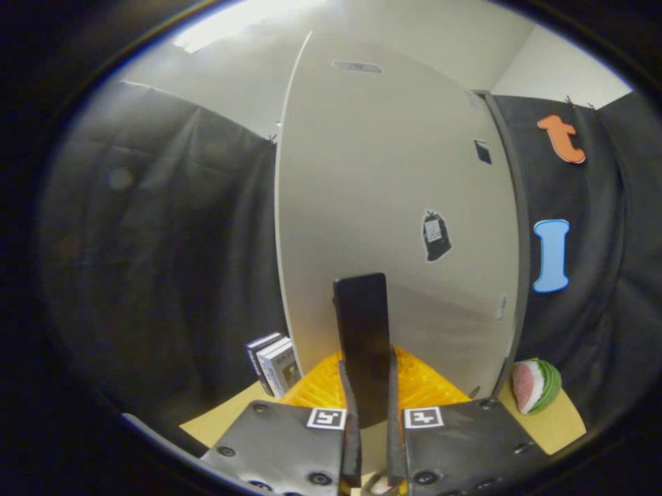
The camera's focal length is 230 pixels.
- how far away is point (216, 395) from the camera in this shot
Tell me briefly.
- Roughly 676 millimeters.
- Where in the image do you see the watermelon slice, and how far from the camera (in millimetres)? Don't guess: give "absent" if it isn't shown.
- (536, 385), 304 millimeters
- How far is point (216, 138) to point (255, 213)? Tell me briefly.
- Around 469 millimeters.
